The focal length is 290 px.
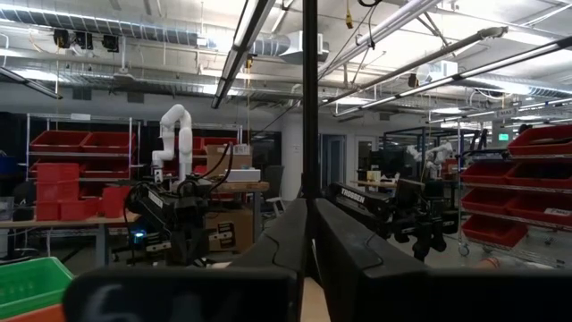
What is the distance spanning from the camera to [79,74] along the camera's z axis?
4071 mm

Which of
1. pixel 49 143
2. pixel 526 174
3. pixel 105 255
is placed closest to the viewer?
pixel 105 255

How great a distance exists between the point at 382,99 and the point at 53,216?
15.453 ft

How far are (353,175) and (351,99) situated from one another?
1.369 meters

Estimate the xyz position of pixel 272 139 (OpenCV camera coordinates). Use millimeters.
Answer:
(-285, -432, 5250)

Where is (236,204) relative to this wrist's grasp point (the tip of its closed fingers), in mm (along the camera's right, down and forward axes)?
(-486, 355, 2569)

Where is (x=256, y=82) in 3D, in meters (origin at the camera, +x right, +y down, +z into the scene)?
(-0.530, -1.348, 4.815)

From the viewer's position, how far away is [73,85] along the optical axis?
14.260 feet

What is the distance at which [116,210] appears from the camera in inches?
81.50

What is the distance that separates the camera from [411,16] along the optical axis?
8.881ft

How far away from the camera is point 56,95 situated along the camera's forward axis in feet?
13.665

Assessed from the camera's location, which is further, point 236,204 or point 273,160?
point 273,160

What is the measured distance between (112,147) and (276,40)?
2.407 meters

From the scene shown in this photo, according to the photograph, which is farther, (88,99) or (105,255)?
(88,99)

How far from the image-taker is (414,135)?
544.2 cm

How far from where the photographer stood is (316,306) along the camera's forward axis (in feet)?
2.203

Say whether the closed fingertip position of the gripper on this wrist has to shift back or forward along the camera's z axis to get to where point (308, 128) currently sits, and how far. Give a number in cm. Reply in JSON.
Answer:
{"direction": "forward", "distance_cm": 73.1}

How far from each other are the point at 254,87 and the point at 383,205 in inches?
168.61

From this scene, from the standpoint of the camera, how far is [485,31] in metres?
2.940

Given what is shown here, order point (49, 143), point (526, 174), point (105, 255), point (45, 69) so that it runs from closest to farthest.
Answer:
point (105, 255) → point (526, 174) → point (49, 143) → point (45, 69)

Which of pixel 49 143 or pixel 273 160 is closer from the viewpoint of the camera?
pixel 49 143

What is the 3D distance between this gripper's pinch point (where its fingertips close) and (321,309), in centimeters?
63.4

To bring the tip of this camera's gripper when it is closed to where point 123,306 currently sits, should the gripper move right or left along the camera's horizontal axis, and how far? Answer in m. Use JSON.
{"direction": "left", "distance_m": 0.030}

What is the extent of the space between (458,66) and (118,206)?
14.910ft

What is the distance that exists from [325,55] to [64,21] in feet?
9.440

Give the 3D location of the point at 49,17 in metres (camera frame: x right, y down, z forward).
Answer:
(-2.421, -1.487, 2.916)

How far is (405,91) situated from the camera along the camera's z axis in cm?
479.6
